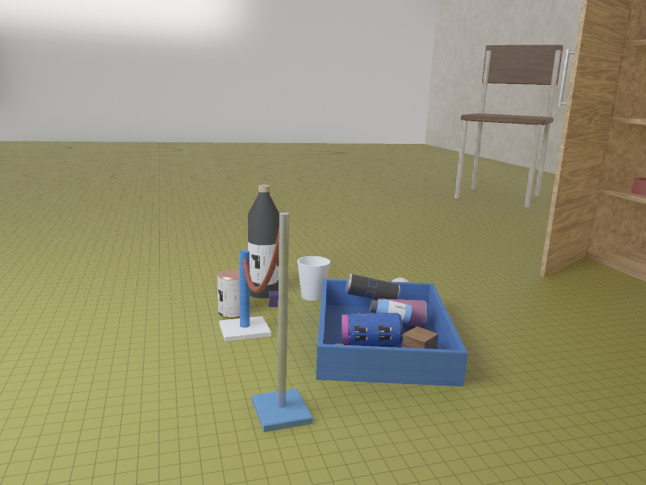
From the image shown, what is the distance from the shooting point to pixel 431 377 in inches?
42.73

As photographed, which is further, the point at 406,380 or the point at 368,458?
the point at 406,380

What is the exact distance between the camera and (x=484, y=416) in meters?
0.990

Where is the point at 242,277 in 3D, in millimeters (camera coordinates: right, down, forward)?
(-187, 82, 1249)

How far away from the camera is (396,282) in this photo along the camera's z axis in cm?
144.9

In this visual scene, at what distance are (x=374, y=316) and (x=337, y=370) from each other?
17.4 centimetres

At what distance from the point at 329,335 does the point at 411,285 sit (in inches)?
11.51

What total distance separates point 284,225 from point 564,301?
1.045m

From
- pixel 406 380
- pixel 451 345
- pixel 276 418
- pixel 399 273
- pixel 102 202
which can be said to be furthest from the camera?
pixel 102 202

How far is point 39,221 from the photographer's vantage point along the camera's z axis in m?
2.236

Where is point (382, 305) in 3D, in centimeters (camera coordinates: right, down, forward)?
(14.1, 15.0, 127.2)

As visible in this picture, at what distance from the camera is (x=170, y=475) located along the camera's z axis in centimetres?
81.2

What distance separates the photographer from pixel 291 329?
1319 millimetres

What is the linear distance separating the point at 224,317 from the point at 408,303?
46.5cm

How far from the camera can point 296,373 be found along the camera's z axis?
1.115m

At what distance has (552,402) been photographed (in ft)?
3.420

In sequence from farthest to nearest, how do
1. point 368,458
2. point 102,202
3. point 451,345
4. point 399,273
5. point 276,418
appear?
point 102,202 > point 399,273 > point 451,345 > point 276,418 > point 368,458

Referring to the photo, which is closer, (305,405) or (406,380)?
(305,405)

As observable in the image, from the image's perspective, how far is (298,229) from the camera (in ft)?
7.363

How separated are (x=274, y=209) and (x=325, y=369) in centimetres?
52.8

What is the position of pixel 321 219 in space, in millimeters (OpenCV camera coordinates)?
(-5, -105, 2440)

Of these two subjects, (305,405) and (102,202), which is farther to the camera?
(102,202)

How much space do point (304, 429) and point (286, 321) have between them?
192mm
